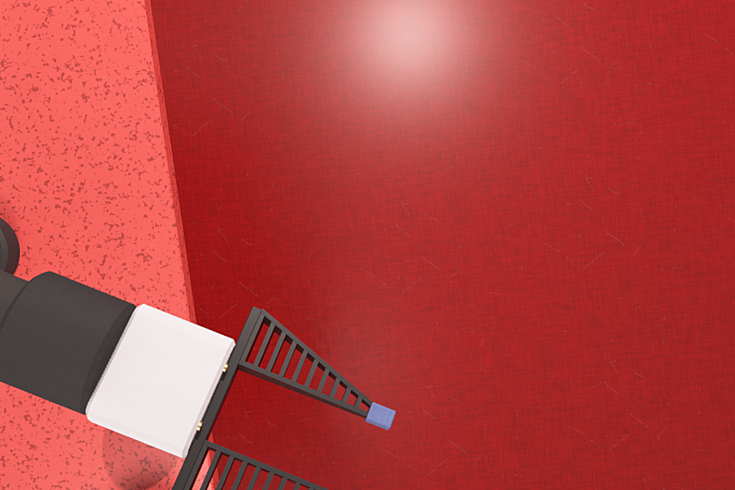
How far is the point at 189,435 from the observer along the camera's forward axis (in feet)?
1.420

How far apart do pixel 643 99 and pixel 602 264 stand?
0.312 m

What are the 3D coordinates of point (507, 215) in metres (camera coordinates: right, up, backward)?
(0.257, 0.054, -1.506)

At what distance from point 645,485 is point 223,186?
95.5cm

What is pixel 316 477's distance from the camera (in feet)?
4.968

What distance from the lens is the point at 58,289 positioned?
43.9cm

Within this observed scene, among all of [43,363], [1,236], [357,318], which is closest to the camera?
[43,363]

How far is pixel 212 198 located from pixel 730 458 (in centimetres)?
107.0

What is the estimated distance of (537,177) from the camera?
1504 millimetres

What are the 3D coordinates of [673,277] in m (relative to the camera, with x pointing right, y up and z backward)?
(0.563, -0.060, -1.507)

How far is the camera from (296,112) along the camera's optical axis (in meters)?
1.503

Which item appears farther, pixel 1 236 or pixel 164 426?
pixel 1 236

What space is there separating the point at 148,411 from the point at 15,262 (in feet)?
1.428

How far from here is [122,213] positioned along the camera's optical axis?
2.653 ft

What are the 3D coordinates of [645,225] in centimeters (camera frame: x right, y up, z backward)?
(51.0, 3.6, -150.6)

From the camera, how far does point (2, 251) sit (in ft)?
2.542

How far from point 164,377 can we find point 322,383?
0.284 ft

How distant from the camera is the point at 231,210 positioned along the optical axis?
150.6 centimetres

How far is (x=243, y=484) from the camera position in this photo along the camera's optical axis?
1.515m

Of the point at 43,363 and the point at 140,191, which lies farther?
the point at 140,191

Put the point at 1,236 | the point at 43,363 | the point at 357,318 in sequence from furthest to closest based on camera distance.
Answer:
the point at 357,318, the point at 1,236, the point at 43,363

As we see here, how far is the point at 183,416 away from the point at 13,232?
45.5 cm

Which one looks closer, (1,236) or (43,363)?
(43,363)
